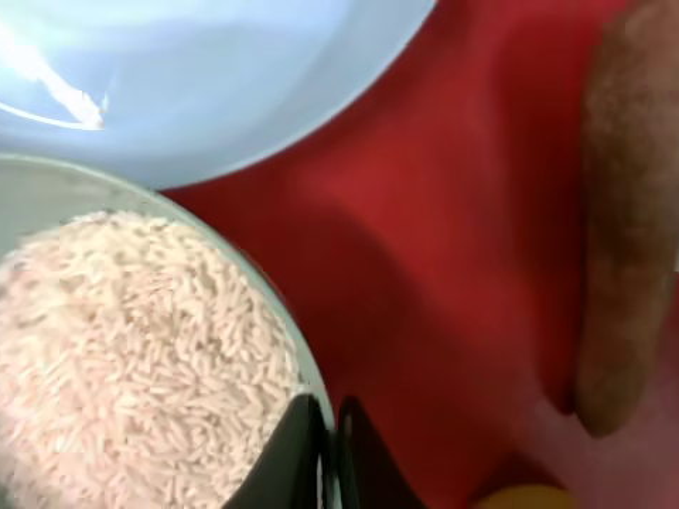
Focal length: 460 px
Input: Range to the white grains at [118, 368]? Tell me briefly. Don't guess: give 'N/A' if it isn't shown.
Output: Measured from the camera, the white grains at [118, 368] is 4.7 inches away.
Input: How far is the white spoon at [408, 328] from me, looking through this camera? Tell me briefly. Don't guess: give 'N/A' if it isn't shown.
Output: N/A
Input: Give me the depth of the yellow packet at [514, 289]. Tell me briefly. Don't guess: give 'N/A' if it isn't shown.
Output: N/A
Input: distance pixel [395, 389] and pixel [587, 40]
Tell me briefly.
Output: Between pixel [395, 389] and pixel [587, 40], the distance is 4.8 inches.
